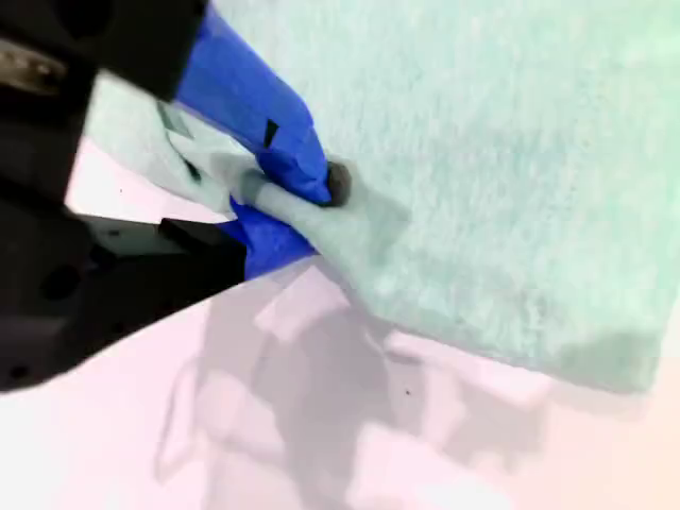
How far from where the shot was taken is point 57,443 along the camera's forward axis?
6.59 inches

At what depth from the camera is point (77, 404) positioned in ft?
0.54

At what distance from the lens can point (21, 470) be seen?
181mm

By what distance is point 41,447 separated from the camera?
0.574 ft

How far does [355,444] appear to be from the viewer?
0.304 ft

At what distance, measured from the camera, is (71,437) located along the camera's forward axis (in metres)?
0.16

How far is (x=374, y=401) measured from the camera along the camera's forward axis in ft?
0.30

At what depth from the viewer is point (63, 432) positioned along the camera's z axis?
6.55 inches

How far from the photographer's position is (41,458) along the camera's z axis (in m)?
0.17
